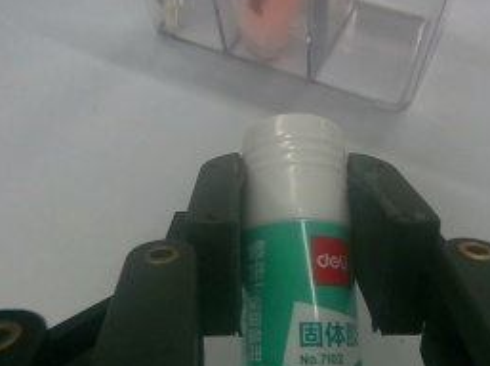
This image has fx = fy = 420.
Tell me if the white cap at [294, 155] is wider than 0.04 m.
nope
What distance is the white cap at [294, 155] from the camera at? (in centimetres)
I'd say 9.8 cm.
